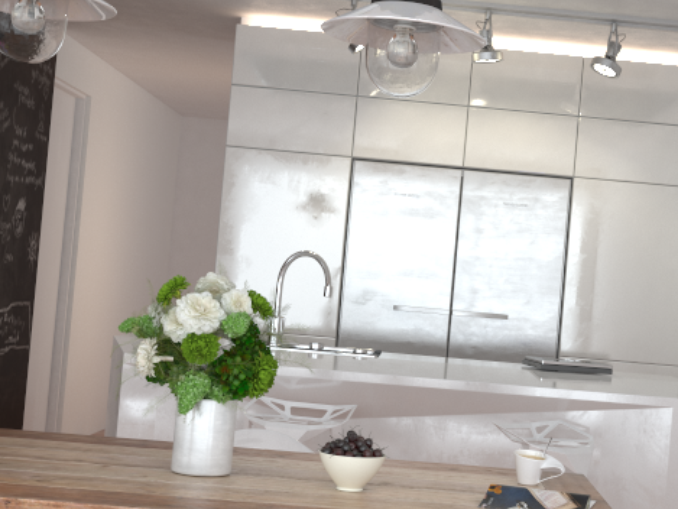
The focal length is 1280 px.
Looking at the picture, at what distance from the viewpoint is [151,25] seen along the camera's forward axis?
722cm

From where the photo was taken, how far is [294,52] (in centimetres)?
656

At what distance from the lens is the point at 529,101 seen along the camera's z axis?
6464mm

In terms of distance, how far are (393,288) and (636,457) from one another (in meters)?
2.22

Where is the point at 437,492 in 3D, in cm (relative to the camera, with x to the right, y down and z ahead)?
(22, 53, 283)

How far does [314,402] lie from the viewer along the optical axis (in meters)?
4.64

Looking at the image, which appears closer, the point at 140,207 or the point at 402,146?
the point at 402,146

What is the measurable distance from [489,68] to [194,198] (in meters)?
5.16

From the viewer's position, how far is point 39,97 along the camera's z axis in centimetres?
736

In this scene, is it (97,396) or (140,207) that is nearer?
(97,396)

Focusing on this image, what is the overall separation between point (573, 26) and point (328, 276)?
1829mm

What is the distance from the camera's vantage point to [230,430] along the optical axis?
286 cm

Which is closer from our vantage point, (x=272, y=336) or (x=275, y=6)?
(x=272, y=336)

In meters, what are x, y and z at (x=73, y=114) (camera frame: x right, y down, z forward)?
(-1.66, -0.88, 8.37)

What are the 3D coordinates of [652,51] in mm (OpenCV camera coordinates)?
(1603, -1043, 6452)

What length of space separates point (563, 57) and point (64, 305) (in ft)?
12.1

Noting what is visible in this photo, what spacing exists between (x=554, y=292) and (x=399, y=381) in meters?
2.09

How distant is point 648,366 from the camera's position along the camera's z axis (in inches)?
251

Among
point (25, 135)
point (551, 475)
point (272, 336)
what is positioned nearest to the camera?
point (272, 336)

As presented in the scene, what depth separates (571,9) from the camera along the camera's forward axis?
5.73m

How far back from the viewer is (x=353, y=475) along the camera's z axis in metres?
2.73

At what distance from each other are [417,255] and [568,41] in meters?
1.33

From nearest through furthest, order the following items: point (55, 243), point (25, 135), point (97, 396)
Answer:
point (25, 135), point (55, 243), point (97, 396)
